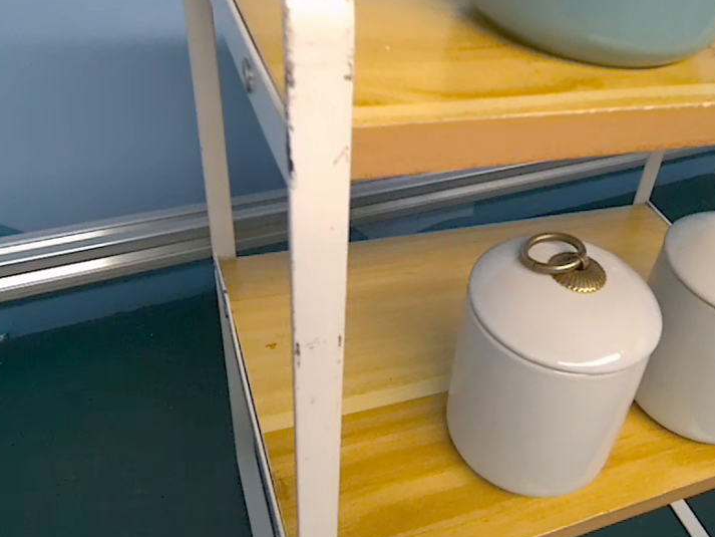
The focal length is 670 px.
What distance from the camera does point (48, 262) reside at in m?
0.492

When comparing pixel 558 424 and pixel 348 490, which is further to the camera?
pixel 348 490

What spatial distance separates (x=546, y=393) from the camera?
0.228 m

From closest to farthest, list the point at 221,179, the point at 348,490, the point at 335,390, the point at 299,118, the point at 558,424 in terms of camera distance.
the point at 299,118 → the point at 335,390 → the point at 558,424 → the point at 348,490 → the point at 221,179

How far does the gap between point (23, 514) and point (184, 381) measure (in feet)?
0.388

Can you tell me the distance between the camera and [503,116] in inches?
5.24

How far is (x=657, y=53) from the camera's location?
0.491 ft

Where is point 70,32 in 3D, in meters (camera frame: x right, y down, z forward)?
(-0.178, -0.141, 0.464)

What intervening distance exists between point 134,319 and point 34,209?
0.328 feet

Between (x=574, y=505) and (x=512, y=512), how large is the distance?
0.085ft

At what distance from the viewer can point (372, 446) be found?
285mm

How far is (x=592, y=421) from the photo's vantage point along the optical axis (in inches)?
9.24

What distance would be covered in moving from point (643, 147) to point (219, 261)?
0.849ft

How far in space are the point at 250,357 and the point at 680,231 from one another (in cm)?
19.9

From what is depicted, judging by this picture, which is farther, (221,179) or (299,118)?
(221,179)

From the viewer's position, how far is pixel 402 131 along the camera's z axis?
129 millimetres

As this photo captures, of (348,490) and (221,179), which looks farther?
(221,179)

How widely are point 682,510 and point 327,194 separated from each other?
41.4 centimetres

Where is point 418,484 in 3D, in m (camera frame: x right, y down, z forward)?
(0.026, 0.081, 0.272)

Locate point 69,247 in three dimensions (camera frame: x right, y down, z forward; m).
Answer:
(-0.191, -0.014, 0.498)

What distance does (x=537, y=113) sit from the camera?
135mm

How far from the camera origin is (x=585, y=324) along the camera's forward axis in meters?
0.223

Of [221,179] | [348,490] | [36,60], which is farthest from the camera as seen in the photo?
[36,60]
